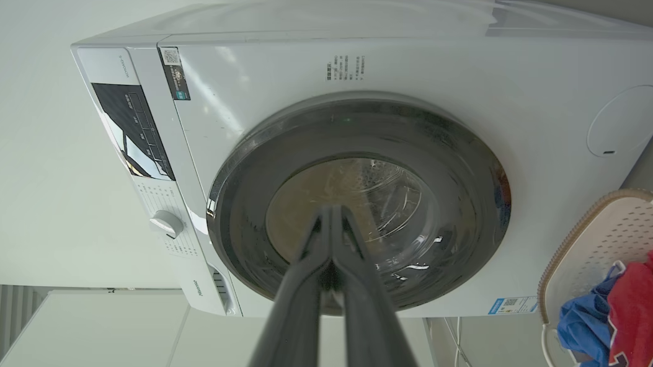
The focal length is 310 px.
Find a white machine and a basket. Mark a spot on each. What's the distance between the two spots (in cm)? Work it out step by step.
White machine: at (480, 145), depth ≈ 39.5 cm
Basket: at (634, 219), depth ≈ 41.8 cm
Offset in the image plane ≈ 26.0 cm
Depth offset = 41.8 - 39.5 = 2.3 cm
Total distance = sqrt(offset in the image plane^2 + depth offset^2) = sqrt(26.0^2 + 2.3^2) = 26.1 cm
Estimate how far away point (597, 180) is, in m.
0.485
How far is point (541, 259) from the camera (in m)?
0.600
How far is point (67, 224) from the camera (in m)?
1.464
